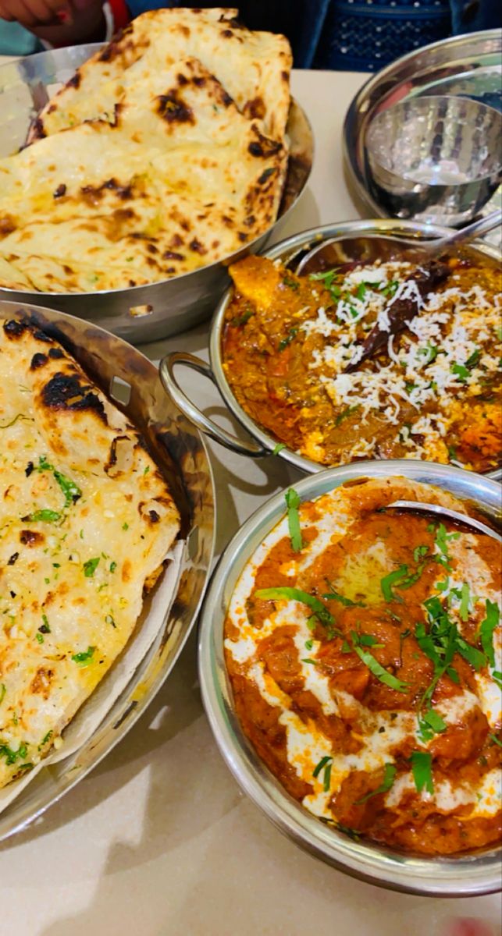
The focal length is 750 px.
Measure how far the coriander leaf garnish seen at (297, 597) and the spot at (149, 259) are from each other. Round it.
~21 cm
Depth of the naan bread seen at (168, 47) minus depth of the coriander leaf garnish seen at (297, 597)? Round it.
My estimate is 17 cm.
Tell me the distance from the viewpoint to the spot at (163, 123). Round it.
The camera is 44 cm from the spot at (163, 123).
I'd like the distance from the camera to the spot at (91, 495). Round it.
Estimated at 33 cm.
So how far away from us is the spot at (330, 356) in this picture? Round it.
38 cm from the camera.
